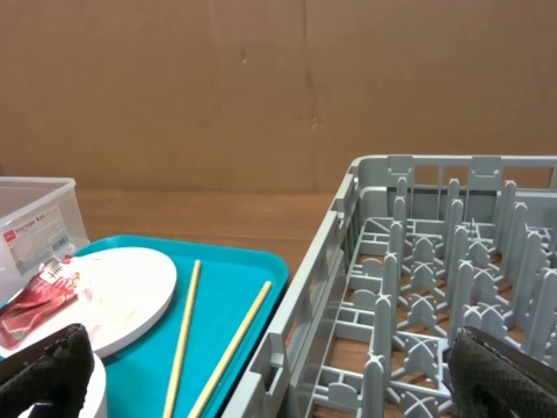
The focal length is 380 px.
Tell me: does a rightward step of the gripper take it away from the red wrapper at (46,295)?
A) Yes B) No

A) Yes

Which direction, right or left, would a robot push the red wrapper at (46,295) to get it to the plate at (131,273)?
A) right B) left

A) right

For the plate at (131,273), the stationary target, which direction must the teal tray at (238,268) be moved horizontally in the image?
A) right B) left

B) left

